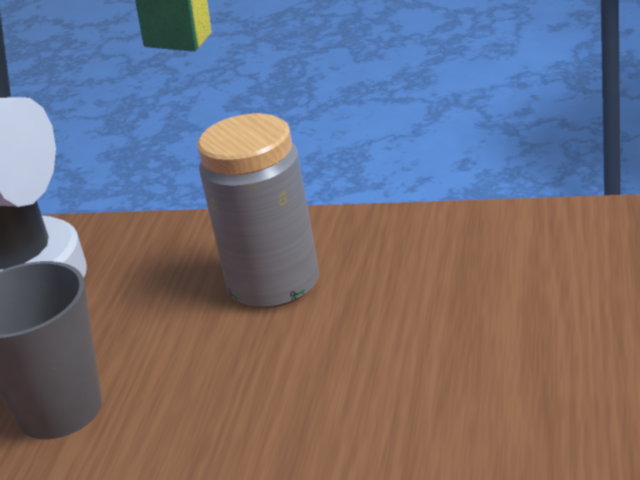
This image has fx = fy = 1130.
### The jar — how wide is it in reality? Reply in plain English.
Probably around 0.066 meters.

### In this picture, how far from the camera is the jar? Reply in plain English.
It's about 0.756 meters away.

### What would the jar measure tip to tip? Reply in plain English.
Probably 0.135 meters.

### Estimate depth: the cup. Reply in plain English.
Approximately 0.677 meters.

